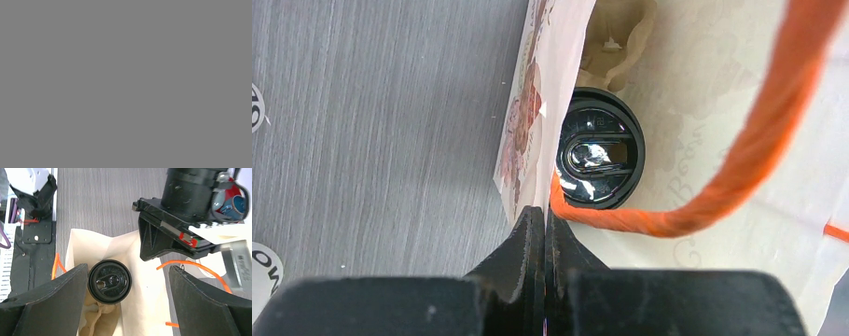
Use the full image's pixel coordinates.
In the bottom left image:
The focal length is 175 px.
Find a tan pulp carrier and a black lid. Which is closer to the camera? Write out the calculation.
Tan pulp carrier: pixel (99, 326), depth ≈ 42.3 cm
Black lid: pixel (109, 280), depth ≈ 33.5 cm
Compare the depths: 33.5 < 42.3
Closer: black lid
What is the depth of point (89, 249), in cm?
28.7
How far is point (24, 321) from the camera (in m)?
0.062
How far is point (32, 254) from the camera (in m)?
0.454
